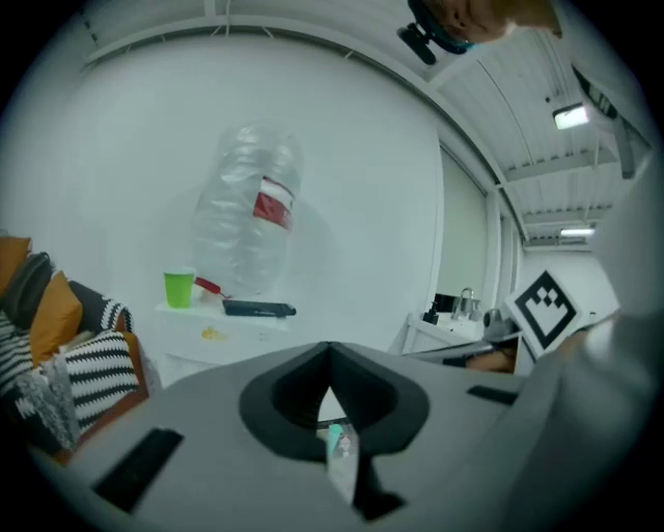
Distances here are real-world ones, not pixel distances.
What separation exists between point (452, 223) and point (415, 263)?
0.948 meters

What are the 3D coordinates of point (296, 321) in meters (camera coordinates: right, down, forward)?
(-0.149, 0.233, 0.620)

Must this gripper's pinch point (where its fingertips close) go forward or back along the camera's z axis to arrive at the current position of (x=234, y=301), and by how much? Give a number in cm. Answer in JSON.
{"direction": "forward", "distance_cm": 19.0}

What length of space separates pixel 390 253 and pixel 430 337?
0.503 meters

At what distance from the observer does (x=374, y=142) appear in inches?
29.25

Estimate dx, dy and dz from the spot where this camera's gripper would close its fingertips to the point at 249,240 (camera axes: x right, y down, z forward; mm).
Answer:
(-188, -108, 207)

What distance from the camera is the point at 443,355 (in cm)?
11.5

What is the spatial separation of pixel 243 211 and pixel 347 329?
0.642 meters

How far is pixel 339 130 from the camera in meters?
0.669

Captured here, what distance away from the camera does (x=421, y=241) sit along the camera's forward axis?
2.873 feet

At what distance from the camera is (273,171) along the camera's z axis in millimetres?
328

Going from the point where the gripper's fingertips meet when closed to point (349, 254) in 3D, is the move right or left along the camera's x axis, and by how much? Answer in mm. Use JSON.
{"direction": "right", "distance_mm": 69}

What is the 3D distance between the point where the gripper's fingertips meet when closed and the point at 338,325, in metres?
0.623

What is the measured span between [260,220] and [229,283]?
0.155m

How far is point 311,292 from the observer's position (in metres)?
0.642

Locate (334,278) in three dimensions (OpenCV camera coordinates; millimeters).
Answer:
(11, 58, 677)

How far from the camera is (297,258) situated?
0.617m

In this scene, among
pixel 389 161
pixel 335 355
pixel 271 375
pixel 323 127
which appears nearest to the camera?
pixel 271 375

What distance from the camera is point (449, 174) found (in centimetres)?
133.2

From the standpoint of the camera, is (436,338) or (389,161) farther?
(389,161)

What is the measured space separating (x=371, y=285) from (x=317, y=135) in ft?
2.568

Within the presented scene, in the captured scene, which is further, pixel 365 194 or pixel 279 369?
pixel 365 194

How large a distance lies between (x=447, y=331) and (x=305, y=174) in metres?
0.978

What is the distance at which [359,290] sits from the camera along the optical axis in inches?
28.50

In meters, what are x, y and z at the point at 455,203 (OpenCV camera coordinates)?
(1.325, -0.669, 1.355)

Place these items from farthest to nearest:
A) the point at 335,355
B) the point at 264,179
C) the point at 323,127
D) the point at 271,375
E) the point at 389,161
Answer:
the point at 389,161 > the point at 323,127 > the point at 264,179 > the point at 335,355 > the point at 271,375
